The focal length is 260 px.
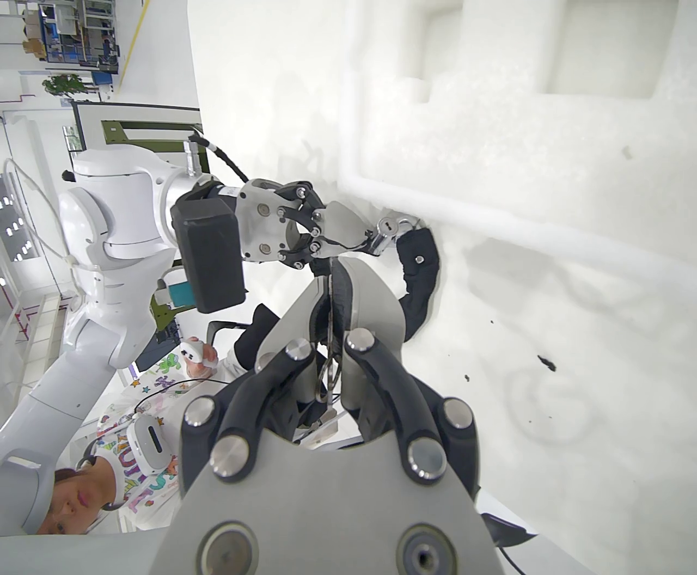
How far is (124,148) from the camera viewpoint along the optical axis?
23.4cm

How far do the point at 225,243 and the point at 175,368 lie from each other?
0.893m

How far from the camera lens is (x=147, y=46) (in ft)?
10.605

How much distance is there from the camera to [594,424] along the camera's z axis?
6.74 inches

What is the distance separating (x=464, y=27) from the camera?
0.134 metres

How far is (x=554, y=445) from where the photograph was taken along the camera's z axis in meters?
0.197

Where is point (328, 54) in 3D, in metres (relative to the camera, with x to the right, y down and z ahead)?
(-0.009, -0.227, 0.251)

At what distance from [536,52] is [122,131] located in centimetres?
107.5

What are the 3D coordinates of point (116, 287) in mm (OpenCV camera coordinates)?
(-244, 9, 280)

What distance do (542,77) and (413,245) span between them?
139 mm

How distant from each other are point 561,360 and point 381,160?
201 millimetres

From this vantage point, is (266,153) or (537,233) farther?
(266,153)

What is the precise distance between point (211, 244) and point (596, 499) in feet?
1.129

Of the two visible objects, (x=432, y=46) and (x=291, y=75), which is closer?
(x=432, y=46)

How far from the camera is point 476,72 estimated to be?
13.8 centimetres

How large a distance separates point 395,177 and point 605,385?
0.208m

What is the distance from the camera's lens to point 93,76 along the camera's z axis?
4439 millimetres

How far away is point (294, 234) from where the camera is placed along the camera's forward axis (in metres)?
0.253

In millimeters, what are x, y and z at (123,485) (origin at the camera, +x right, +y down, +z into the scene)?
(-575, 556, 649)

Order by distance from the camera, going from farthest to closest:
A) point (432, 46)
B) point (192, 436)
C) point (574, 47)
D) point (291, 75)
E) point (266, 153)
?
1. point (266, 153)
2. point (291, 75)
3. point (432, 46)
4. point (574, 47)
5. point (192, 436)

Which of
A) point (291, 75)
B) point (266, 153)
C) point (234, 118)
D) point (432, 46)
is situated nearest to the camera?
point (432, 46)

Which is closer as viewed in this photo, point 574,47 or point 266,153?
point 574,47

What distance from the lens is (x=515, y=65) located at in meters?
0.123
